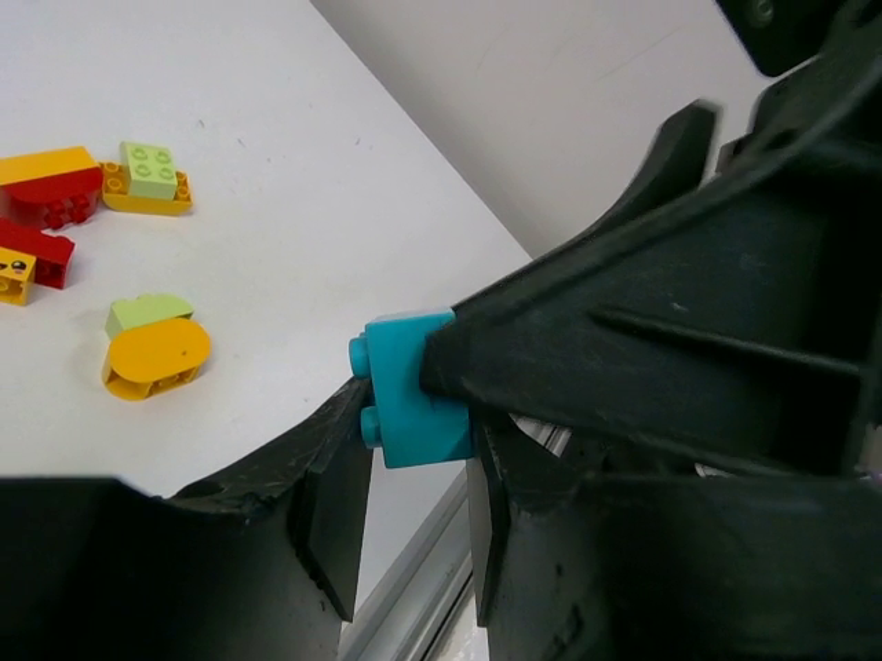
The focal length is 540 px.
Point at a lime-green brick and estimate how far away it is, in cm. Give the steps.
Location: (152, 178)
Opposite edges: (149, 146), (149, 197)
Apparent span = 197 − 146 = 51 px
Actual span ≈ 4.0 cm
Distance = focal length × actual span ÷ apparent span = 540 × 4.0 ÷ 51 = 42.4 cm
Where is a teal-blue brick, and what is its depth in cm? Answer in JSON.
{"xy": [418, 427], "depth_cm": 11.3}
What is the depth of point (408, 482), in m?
0.114
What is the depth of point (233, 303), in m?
0.431
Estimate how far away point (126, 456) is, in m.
0.335
